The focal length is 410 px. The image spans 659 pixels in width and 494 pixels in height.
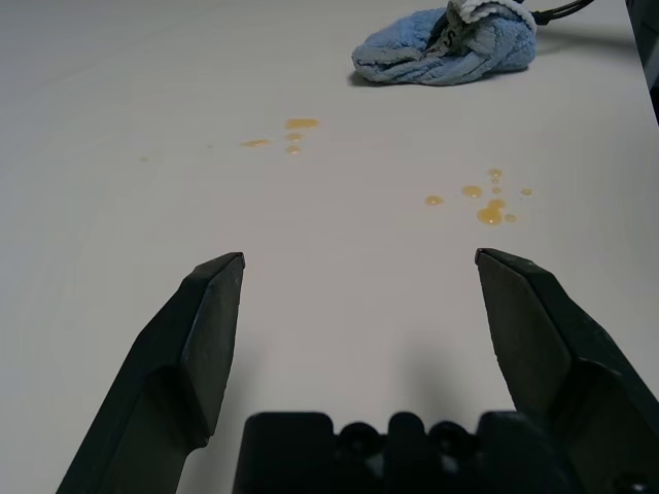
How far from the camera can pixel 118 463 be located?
62 millimetres

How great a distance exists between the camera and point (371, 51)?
0.364 meters

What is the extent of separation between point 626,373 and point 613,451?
0.014 m

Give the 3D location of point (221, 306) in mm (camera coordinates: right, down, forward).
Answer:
(-27, 14, 102)

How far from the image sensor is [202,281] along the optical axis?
9.5 cm

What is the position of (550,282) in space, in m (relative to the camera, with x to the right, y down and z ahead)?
(0.052, 0.008, 0.096)

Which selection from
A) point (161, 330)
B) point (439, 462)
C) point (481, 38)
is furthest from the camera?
point (481, 38)

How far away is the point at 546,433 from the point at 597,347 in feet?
0.087

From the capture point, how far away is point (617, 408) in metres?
0.071

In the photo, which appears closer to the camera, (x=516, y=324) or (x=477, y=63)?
(x=516, y=324)

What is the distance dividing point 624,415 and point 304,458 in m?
0.055

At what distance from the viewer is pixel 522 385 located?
0.095 m

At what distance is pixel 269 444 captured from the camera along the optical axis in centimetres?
6.3

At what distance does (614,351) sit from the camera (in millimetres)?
77

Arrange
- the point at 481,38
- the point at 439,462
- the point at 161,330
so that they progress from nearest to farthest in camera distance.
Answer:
the point at 439,462
the point at 161,330
the point at 481,38

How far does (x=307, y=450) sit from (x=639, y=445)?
5.5cm

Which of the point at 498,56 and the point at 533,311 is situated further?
the point at 498,56

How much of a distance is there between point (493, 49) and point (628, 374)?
1.184ft

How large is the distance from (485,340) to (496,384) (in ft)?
0.069

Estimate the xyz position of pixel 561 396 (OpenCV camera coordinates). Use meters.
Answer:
(0.046, 0.029, 0.080)

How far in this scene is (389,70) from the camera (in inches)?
14.56

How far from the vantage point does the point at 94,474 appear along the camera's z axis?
0.058 m
